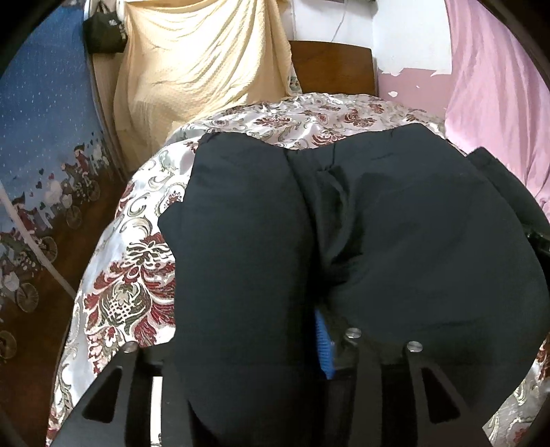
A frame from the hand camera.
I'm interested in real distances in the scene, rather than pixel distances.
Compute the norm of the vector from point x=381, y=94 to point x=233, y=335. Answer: 205.9 cm or so.
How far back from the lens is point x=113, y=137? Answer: 87.8 cm or so.
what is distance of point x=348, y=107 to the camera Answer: Around 104.7 cm.
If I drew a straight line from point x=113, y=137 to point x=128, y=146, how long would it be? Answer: Roughly 12.3 cm.
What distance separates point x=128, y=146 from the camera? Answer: About 96.2 cm from the camera.
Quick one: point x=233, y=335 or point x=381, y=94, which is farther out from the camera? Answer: Point x=381, y=94 is the farther one.
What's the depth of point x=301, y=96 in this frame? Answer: Somewhere near 122.0 cm.
